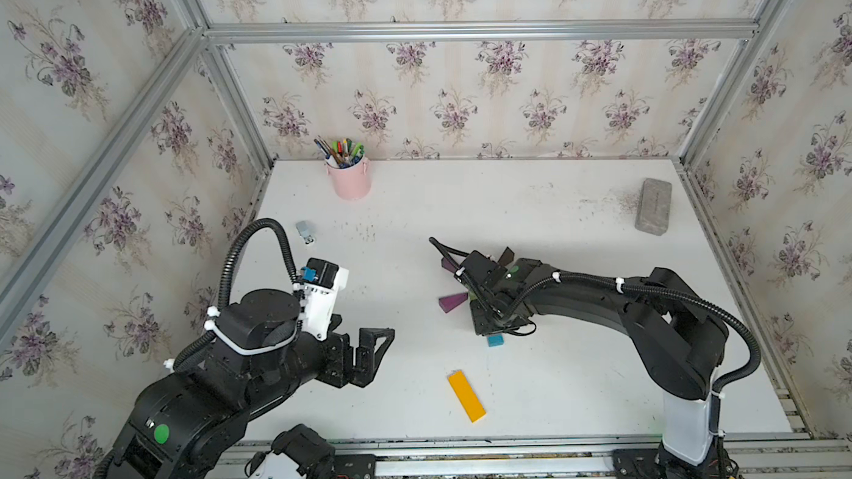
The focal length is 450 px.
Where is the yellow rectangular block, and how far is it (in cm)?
(472, 407), 82.0 cm
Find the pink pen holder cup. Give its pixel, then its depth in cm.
(350, 188), 112.9 cm
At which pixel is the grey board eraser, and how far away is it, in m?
(654, 200), 1.104 m
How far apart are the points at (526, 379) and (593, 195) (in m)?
0.509
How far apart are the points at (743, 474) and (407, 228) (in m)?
0.803
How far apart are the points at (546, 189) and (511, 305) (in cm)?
55.3
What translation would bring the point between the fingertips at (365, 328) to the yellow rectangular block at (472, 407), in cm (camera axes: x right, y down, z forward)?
15.3, 19.9, 19.2
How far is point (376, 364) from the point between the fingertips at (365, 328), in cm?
7.8
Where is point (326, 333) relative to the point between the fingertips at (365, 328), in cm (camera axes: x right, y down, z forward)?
-2.2, -2.3, -10.3
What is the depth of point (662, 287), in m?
0.514
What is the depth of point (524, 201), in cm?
113.2
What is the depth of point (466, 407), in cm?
81.9
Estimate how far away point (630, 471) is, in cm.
74.5
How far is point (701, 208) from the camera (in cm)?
117.8
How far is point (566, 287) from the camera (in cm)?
59.8
